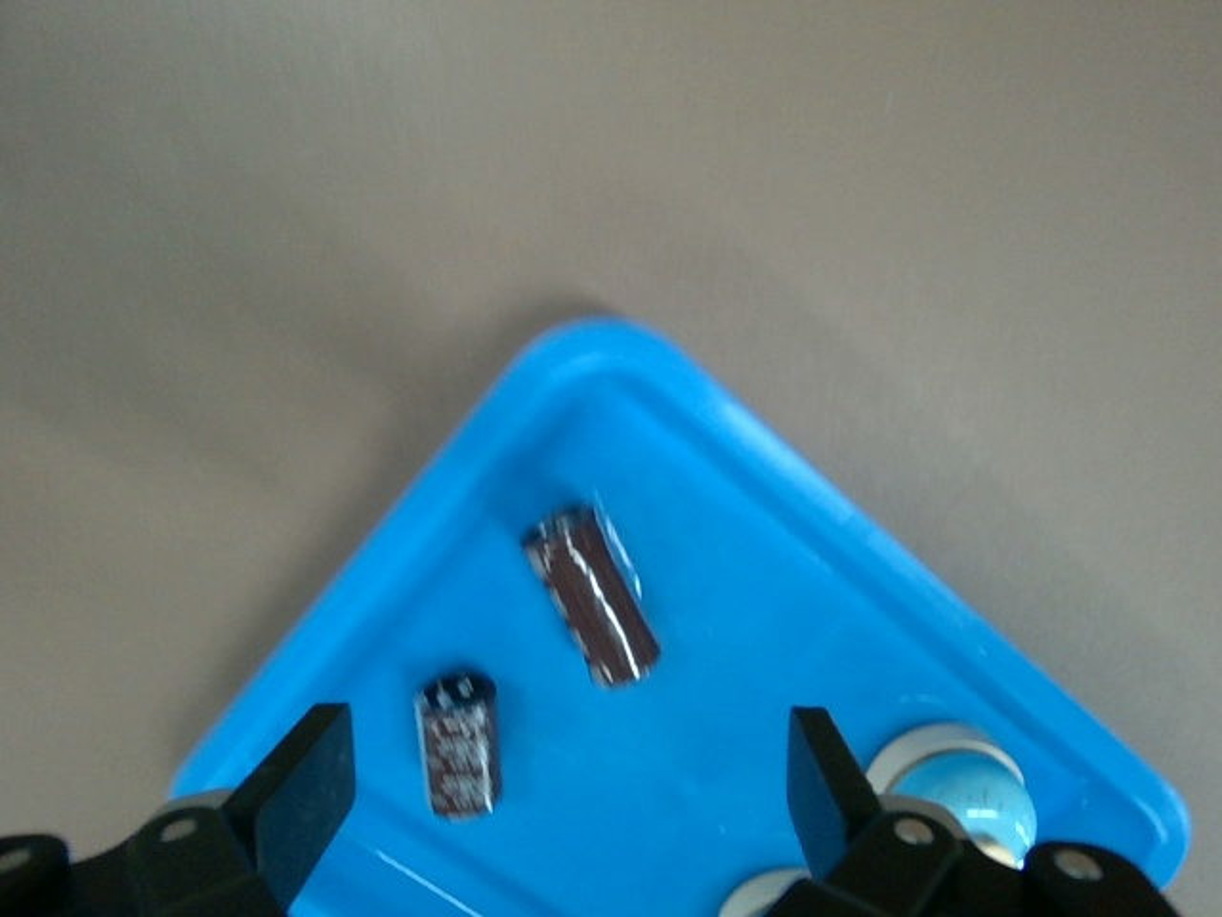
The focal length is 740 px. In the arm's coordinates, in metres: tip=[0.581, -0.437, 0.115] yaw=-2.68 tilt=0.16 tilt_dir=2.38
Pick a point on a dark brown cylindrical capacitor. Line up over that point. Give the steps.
Dark brown cylindrical capacitor: at (579, 562)
Going straight down, the gripper lands at: (572, 588)
Offset right in the image ≈ 0.002 m
Offset up in the image ≈ 0.009 m
Image right, in the arm's axes = (cos(yaw), sin(yaw)) = (cos(-2.68), sin(-2.68)) = (-0.895, -0.445)
Image up, in the arm's axes = (-sin(yaw), cos(yaw)) = (0.445, -0.895)
Move = offset right * image right + offset up * image up = 0.002 * (-0.895, -0.445) + 0.009 * (0.445, -0.895) = (0.002, -0.009) m
Goal = tip + move = (0.581, -0.437) + (0.002, -0.009) = (0.583, -0.446) m
Distance to move = sqrt(0.002^2 + (-0.009)^2) = 0.009 m
Lined up to begin with (within 0.02 m)? 0.009 < 0.02, so yes
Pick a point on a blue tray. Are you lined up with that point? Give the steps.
Blue tray: at (783, 602)
Going straight down, the gripper lands at: (572, 588)
Offset right in the image ≈ 0.081 m
Offset up in the image ≈ -0.021 m
Image right, in the arm's axes = (cos(yaw), sin(yaw)) = (cos(-2.68), sin(-2.68)) = (-0.895, -0.445)
Image up, in the arm's axes = (-sin(yaw), cos(yaw)) = (0.445, -0.895)
Move = offset right * image right + offset up * image up = 0.081 * (-0.895, -0.445) + (-0.021) * (0.445, -0.895) = (-0.082, -0.017) m
Goal = tip + move = (0.581, -0.437) + (-0.082, -0.017) = (0.499, -0.454) m
Distance to move = sqrt((-0.082)^2 + (-0.017)^2) = 0.084 m
Lined up (within 0.02 m)? 0.084 >= 0.02, so no
